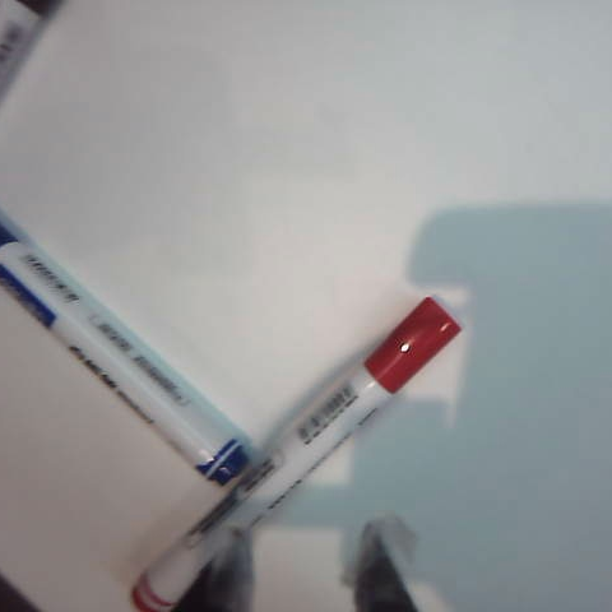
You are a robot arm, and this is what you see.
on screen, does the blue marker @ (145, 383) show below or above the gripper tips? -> Above.
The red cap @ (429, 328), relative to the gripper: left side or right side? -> Right.
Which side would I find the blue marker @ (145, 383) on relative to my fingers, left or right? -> Left.
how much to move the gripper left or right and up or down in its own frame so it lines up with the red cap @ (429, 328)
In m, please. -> Right: 0.028 meters and down: 0.021 meters.
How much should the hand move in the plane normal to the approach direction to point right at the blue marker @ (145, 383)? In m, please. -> Left: 0.066 meters and down: 0.044 meters.
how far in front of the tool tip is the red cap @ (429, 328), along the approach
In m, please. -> 0.092 meters.
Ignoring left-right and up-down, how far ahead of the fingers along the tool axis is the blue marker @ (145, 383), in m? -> 0.090 meters.
